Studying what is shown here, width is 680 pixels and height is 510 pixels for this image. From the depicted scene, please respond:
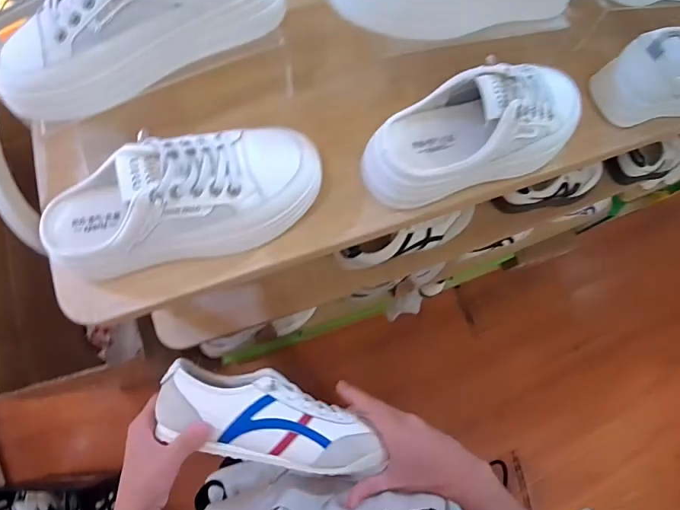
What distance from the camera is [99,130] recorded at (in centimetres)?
38.5

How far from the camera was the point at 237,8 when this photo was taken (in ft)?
0.959

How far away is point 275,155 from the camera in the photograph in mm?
337

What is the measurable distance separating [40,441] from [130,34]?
1.626 metres

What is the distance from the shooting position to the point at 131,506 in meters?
0.349

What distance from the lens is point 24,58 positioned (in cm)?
24.7

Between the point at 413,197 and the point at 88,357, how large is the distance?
1100 mm

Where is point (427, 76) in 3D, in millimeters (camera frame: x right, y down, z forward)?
(92, -179, 442)

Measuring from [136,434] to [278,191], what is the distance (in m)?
0.258

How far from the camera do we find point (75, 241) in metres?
0.317

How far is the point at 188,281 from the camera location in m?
0.370

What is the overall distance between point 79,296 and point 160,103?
189 mm

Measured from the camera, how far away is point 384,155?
13.69 inches

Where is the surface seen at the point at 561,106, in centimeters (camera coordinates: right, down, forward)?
(20.2, -13.0, 37.0)

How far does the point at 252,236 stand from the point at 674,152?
83.9 cm

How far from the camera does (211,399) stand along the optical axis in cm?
39.1

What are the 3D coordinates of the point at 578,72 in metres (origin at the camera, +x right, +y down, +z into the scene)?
(0.272, -0.200, 0.443)
